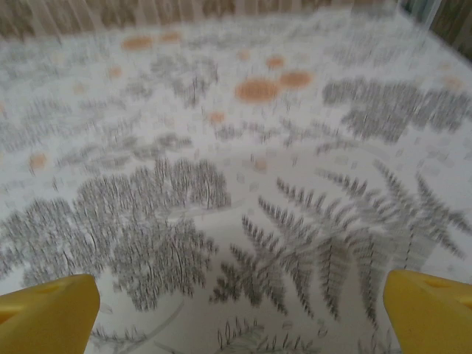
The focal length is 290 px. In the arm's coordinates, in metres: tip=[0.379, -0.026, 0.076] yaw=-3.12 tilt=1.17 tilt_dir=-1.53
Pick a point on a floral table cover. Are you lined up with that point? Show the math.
Floral table cover: at (240, 171)
Spot straight below the gripper: (248, 335)
Gap right in the image: about -0.002 m
Gap up in the image: about 0.106 m
Image right, in the arm's axes = (cos(yaw), sin(yaw)) = (cos(-3.12), sin(-3.12)) = (-1.000, -0.022)
Image up, in the arm's axes = (-sin(yaw), cos(yaw)) = (0.022, -1.000)
Move = gap right * image right + gap up * image up = -0.002 * (-1.000, -0.022) + 0.106 * (0.022, -1.000) = (0.004, -0.106) m
Target = tip + move = (0.379, -0.026) + (0.004, -0.106) = (0.383, -0.132) m
Length of the move = sqrt(0.004^2 + (-0.106)^2) = 0.106 m
Lined up (within 0.02 m)? 0.106 >= 0.02, so no
